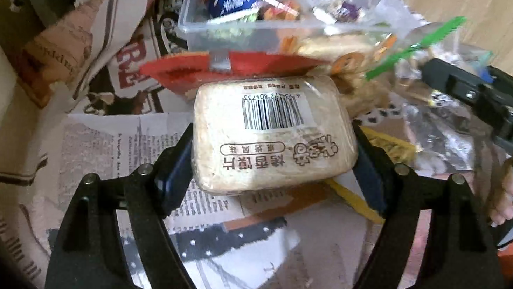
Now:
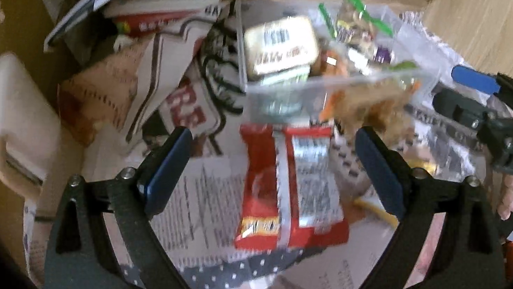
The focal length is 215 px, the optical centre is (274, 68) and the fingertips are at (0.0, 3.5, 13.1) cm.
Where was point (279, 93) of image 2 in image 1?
[224, 32]
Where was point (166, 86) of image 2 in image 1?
[117, 42]
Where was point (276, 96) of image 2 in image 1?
[220, 36]
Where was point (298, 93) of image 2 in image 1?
[246, 35]
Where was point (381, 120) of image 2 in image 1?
[347, 80]
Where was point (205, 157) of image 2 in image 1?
[143, 114]
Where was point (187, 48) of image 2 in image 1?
[141, 2]
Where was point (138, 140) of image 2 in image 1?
[83, 96]
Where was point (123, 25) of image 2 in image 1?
out of view
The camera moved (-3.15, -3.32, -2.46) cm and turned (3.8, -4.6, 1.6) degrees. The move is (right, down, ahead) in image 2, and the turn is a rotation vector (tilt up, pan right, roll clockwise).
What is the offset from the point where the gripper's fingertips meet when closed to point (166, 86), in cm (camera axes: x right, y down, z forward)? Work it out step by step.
Match in image 1: (117, 42)
Lens distortion: too large to triangulate
Depth ~ 23.6 cm
Right of the camera ~ -13.0 cm
Down from the camera ~ 2.2 cm
Offset = (right, down, depth) - fingertips = (-13.0, 2.2, 23.6) - (0.0, 3.5, 13.1) = (-13.0, -1.3, 10.5) cm
Between the fingers? no
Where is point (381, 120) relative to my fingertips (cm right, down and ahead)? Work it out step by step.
Match in image 1: (347, 80)
Lens distortion: too large to triangulate
Depth ~ 20.4 cm
Right of the camera ~ 11.4 cm
Down from the camera ~ 5.5 cm
Offset = (right, down, depth) - fingertips = (11.4, 5.5, 20.4) - (0.0, 3.5, 13.1) = (11.4, 2.0, 7.3) cm
Between the fingers? no
